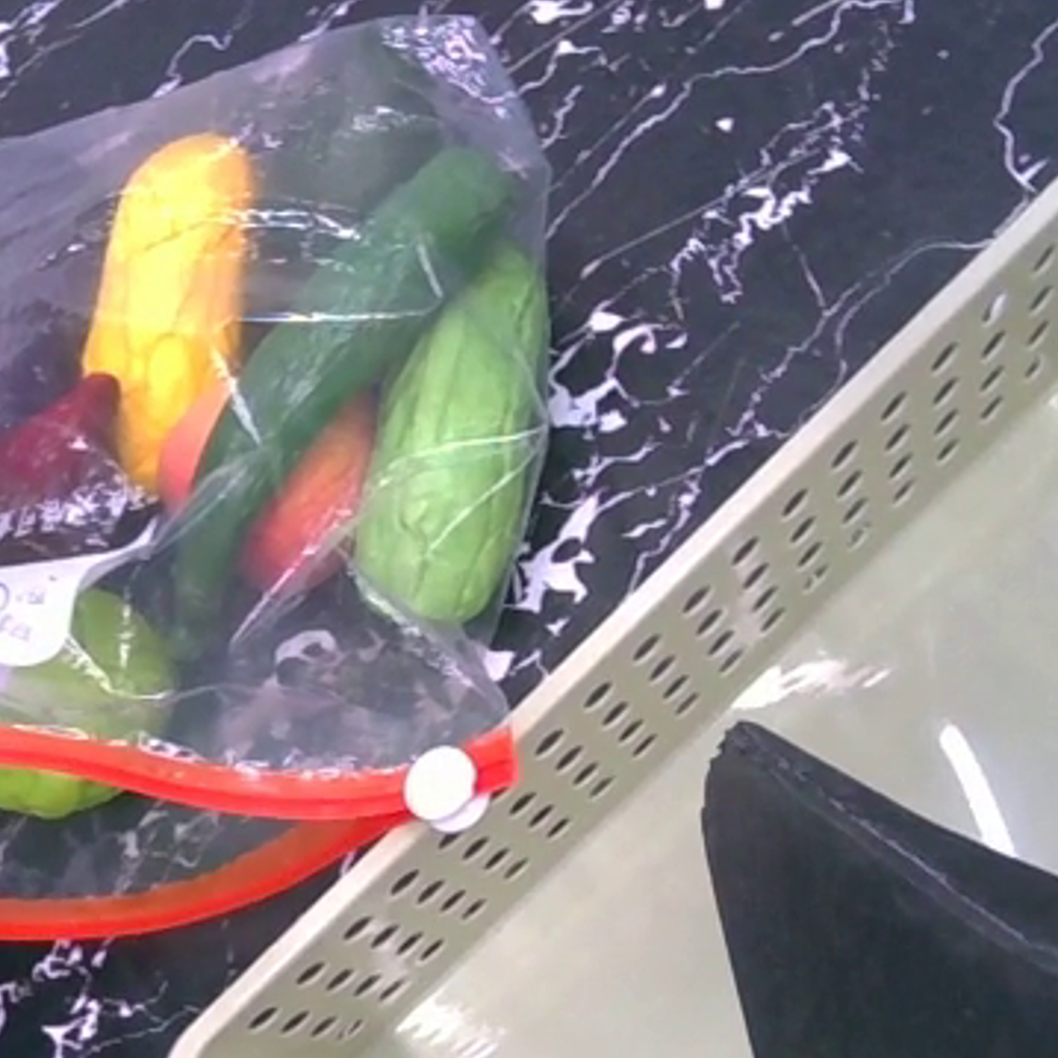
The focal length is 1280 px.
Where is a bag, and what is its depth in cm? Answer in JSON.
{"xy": [204, 464], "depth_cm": 33.8}
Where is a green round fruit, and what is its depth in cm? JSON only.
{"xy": [101, 694], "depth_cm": 31.0}
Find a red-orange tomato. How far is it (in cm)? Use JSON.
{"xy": [290, 546], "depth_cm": 33.6}
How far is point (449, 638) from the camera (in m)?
0.352
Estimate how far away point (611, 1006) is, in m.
0.322
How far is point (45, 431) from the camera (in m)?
0.363
